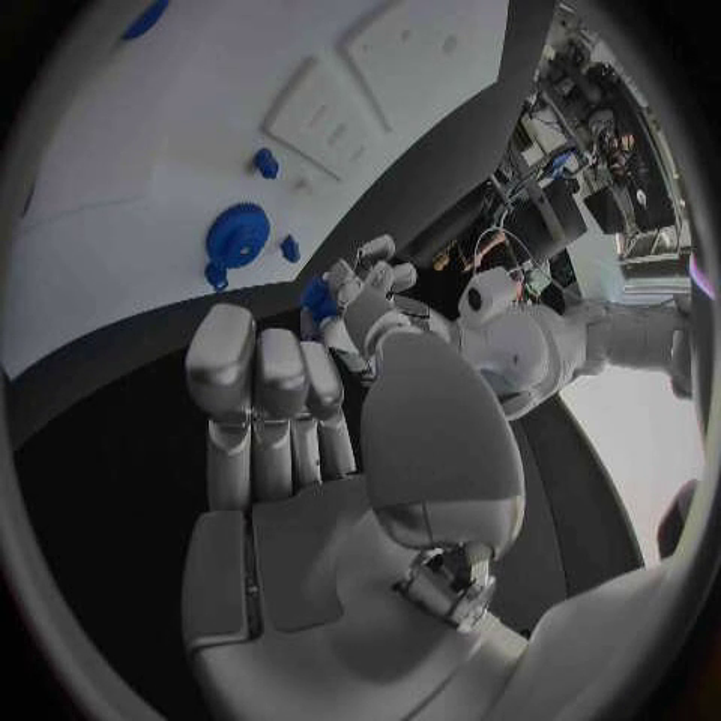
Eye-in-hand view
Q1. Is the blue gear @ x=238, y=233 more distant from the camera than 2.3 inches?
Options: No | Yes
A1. Yes

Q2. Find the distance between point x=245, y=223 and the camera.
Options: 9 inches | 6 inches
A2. 6 inches

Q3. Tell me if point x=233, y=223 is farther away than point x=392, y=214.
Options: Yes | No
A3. No

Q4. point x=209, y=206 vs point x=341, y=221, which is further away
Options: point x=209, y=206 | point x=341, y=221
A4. point x=341, y=221

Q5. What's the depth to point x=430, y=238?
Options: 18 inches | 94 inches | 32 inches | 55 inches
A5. 55 inches

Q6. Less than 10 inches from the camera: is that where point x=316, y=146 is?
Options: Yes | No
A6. Yes

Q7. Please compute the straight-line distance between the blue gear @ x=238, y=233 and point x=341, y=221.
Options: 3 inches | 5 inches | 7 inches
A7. 7 inches

